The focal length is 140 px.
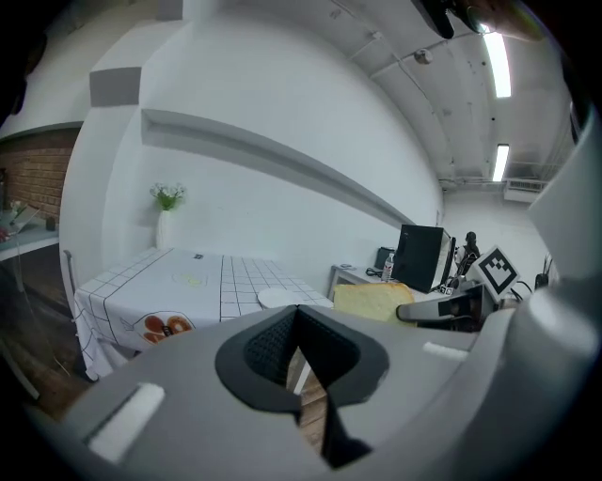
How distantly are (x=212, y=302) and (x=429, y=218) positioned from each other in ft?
11.189

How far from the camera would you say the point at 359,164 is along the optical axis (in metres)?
1.034

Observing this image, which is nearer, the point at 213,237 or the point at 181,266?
the point at 181,266

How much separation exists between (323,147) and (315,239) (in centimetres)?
65.6

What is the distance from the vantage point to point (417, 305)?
15.7 centimetres

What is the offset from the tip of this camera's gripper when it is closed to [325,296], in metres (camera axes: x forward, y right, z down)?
(1.137, 0.255, 0.494)

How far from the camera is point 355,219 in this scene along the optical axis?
1.238 meters

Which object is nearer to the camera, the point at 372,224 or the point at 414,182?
the point at 372,224

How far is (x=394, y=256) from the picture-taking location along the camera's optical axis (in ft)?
3.407

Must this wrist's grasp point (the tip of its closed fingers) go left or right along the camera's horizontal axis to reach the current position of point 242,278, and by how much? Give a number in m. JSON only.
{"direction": "left", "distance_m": 0.239}

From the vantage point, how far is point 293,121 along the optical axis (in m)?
0.723

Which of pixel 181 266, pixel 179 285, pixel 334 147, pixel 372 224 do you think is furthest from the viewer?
pixel 372 224

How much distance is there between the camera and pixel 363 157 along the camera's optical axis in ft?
3.447

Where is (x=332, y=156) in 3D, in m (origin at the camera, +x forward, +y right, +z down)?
(0.890, 0.242, -0.566)

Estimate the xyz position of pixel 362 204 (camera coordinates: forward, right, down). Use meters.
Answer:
(1.258, 0.617, -0.318)

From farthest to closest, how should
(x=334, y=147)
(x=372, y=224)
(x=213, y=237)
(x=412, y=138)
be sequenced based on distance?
1. (x=412, y=138)
2. (x=372, y=224)
3. (x=334, y=147)
4. (x=213, y=237)

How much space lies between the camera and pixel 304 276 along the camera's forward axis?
43.19 inches

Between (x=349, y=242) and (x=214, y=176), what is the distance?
1.166 metres

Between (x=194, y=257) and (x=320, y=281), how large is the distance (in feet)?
3.112

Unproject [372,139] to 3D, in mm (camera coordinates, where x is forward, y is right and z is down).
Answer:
(1090, 702, -930)

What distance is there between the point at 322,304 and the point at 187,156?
1014 millimetres

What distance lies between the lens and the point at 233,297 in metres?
0.397

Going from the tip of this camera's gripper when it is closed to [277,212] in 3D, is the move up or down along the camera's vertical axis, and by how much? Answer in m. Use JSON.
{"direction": "up", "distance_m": 0.218}

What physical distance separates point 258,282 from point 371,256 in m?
1.311

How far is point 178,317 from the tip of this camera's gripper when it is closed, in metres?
0.324

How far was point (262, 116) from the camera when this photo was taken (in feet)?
2.093

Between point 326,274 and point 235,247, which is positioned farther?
point 326,274
